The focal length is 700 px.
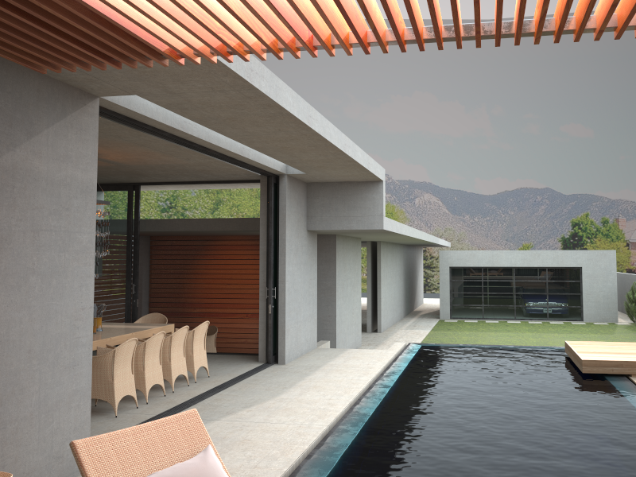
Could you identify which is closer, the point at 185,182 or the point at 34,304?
the point at 34,304

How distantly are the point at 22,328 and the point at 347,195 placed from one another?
341 inches

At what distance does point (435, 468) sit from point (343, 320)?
35.3ft

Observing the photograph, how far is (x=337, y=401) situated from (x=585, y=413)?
3.01m

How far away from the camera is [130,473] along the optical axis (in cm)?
288

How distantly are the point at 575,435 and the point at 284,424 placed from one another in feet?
10.1

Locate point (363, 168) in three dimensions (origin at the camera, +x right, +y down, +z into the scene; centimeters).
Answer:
(74, -114, 1135)

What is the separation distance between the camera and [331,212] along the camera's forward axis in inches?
531

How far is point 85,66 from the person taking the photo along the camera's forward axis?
4.64m

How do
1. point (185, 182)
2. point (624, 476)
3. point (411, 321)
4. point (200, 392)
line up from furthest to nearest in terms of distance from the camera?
point (411, 321)
point (185, 182)
point (200, 392)
point (624, 476)

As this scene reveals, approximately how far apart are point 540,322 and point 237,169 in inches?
741

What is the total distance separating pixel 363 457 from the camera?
657cm

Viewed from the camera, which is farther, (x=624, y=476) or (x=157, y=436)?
(x=624, y=476)

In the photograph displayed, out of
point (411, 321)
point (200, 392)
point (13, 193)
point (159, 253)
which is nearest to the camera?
point (13, 193)

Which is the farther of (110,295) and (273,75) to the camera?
(110,295)

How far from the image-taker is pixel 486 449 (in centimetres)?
679

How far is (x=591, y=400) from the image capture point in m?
9.07

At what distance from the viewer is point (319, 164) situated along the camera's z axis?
1097 cm

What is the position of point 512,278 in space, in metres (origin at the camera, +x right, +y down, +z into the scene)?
(7.77, 1.60, 27.97)

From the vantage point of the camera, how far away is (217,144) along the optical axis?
29.8 ft

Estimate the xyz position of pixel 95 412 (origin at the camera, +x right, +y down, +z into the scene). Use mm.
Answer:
(-2588, 2019, 8397)

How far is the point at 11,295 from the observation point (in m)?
5.22

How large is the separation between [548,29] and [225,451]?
4.81 meters
